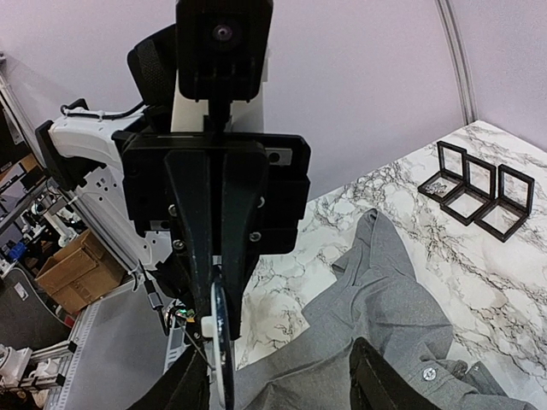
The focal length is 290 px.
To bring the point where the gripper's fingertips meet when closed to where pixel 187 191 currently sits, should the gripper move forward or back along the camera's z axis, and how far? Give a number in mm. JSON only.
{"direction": "forward", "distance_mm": 20}

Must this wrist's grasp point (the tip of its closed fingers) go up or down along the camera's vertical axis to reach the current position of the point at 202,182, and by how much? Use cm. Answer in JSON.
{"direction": "up", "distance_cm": 6.1}

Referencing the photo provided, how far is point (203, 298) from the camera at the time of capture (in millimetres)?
88

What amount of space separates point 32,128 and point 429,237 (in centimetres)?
88.4

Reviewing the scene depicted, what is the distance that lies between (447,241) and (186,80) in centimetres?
44.1

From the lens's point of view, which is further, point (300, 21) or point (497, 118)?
point (497, 118)

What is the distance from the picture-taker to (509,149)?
0.474 m

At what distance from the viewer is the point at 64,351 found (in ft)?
1.990

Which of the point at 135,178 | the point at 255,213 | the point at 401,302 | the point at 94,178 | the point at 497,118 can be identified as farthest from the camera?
the point at 497,118

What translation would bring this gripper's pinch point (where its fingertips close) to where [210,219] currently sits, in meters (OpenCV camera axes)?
(-0.025, -0.047, 0.015)

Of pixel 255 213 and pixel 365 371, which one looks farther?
pixel 255 213

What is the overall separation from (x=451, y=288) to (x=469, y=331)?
0.073 meters

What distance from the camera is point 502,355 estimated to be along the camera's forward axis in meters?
0.232

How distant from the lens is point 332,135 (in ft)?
2.118

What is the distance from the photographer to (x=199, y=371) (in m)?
0.082

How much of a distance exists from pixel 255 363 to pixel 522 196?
520mm

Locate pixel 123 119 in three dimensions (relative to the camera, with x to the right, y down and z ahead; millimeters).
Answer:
(-167, -93, 282)

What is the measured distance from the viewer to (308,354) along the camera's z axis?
35.7 cm

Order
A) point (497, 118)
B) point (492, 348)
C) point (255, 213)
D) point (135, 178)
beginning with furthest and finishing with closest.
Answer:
point (497, 118) → point (492, 348) → point (135, 178) → point (255, 213)

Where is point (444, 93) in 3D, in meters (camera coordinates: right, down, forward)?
(0.430, -0.281, 0.619)

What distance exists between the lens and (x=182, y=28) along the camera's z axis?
9.1 cm

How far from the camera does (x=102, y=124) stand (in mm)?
283

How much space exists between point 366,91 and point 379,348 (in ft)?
1.719

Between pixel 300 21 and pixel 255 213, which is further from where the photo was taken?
pixel 300 21

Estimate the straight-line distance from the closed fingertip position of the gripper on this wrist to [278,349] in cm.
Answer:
33.8

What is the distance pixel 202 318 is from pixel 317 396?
12.36 inches

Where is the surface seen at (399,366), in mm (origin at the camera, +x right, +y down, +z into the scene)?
(121, 158, 236)
